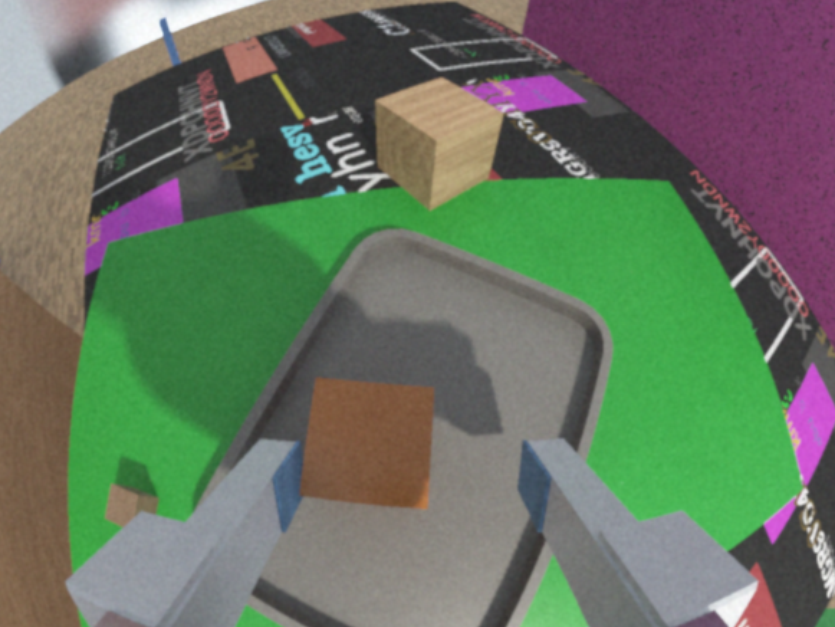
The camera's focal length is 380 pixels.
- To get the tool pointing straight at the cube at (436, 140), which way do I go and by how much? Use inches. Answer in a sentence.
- Getting the TCP in line with the cube at (436, 140) takes 0.5 inches right and 5.2 inches up.
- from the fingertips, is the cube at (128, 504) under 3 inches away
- no
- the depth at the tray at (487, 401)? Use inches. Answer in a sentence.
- Along the camera's viewing axis, the tray is 6.6 inches out.
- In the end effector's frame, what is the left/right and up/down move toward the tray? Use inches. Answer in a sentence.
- In the wrist camera view, aligning the jaws with the tray takes a move of 1.3 inches right and 0.3 inches up.
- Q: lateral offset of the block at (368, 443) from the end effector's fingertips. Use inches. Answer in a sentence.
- The off-center distance of the block at (368, 443) from the gripper centerline is 0.5 inches left.
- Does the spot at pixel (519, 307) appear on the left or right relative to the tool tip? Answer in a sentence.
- With respect to the fingers, the spot at pixel (519, 307) is located on the right.
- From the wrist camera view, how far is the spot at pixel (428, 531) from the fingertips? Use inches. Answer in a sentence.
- Right now, the spot at pixel (428, 531) is 1.6 inches from the gripper tips.
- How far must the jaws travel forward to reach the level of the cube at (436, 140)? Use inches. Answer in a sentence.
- The cube at (436, 140) lies ahead of the gripper tips, along the gripper axis, by 2.7 inches.
